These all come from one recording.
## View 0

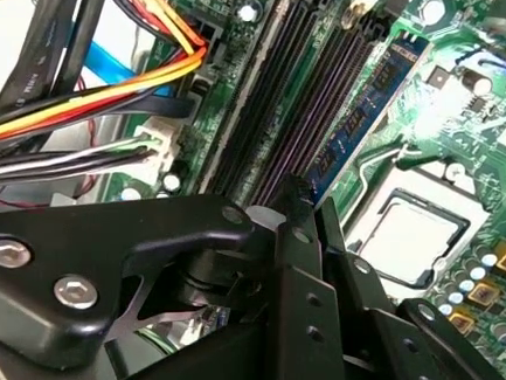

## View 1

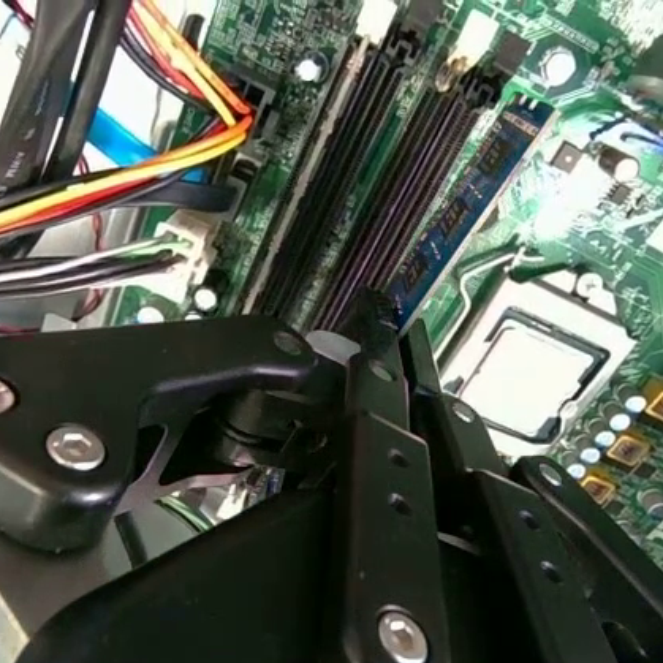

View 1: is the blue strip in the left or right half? Right
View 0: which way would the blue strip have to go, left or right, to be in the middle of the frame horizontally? Left
